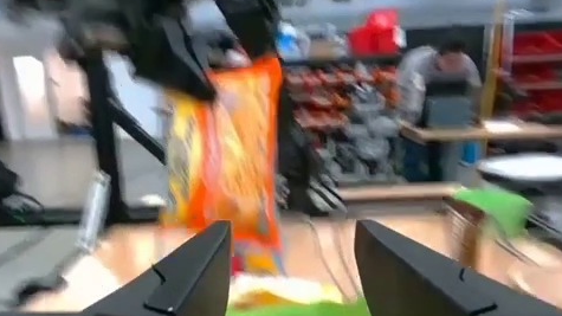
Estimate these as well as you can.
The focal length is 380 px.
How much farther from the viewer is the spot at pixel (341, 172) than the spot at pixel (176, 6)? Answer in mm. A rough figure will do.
Roughly 2056 mm.

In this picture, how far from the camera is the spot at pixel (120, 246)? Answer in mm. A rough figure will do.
It's roughly 626 mm from the lens.

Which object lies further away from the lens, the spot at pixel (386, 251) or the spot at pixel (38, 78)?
The spot at pixel (38, 78), it's more distant.

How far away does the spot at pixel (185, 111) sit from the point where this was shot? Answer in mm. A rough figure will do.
About 329 mm.

